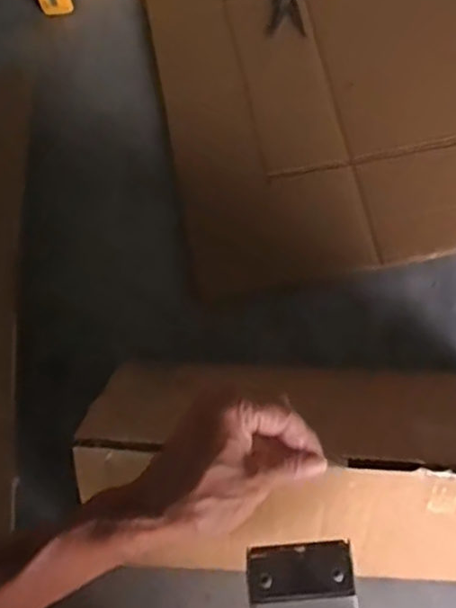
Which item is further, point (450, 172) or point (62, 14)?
point (62, 14)

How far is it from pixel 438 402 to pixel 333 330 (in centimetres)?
15.1

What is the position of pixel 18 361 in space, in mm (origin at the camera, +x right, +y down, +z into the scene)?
(-212, 57, 695)

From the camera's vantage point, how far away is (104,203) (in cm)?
72.7

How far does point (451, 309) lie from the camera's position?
0.692 metres

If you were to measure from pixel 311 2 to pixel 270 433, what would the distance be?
0.576 meters

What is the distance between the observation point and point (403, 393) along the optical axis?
2.015 feet

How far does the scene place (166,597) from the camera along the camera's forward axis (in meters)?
0.639

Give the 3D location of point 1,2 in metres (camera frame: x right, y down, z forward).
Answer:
(-0.277, -0.369, 0.810)

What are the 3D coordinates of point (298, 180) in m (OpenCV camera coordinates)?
(0.078, -0.138, 0.738)

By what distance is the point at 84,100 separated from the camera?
2.521 feet

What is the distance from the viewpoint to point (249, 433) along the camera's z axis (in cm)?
43.1

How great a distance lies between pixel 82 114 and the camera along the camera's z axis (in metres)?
0.758

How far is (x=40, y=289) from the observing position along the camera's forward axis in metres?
0.706

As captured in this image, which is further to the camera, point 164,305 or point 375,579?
point 164,305

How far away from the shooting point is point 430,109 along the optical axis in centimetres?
75.4

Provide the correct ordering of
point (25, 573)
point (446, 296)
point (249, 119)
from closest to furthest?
point (25, 573)
point (446, 296)
point (249, 119)

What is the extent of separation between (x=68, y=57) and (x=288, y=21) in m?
0.268

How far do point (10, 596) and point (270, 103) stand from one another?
1.881 ft

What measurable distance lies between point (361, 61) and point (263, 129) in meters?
0.150

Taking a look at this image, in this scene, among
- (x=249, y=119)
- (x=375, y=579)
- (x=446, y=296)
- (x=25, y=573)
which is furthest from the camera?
(x=249, y=119)

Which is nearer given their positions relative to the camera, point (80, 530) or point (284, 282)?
point (80, 530)

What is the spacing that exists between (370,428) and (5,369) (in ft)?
1.154
